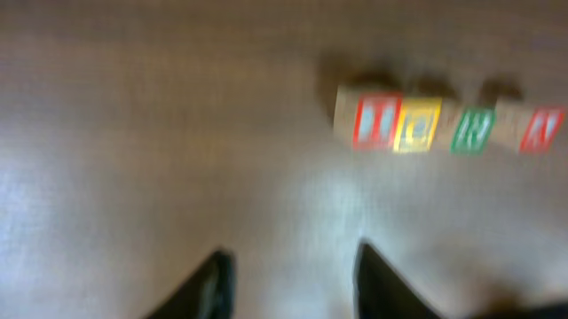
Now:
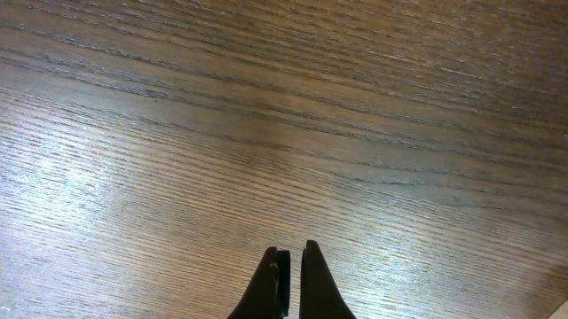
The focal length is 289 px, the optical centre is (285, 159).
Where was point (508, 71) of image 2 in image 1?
out of view
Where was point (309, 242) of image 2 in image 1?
on the gripper
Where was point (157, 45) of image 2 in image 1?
out of view
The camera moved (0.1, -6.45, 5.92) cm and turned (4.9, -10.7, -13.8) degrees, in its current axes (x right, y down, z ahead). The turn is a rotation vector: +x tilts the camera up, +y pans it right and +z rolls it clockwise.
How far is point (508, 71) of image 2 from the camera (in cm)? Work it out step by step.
Same point in image 1: out of view, so can't triangulate
Depth by eye ≈ 9.4 cm
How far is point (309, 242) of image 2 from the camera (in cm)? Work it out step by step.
Same point in image 1: it moves with the camera, so can't triangulate
Depth by eye ≈ 9.1 cm
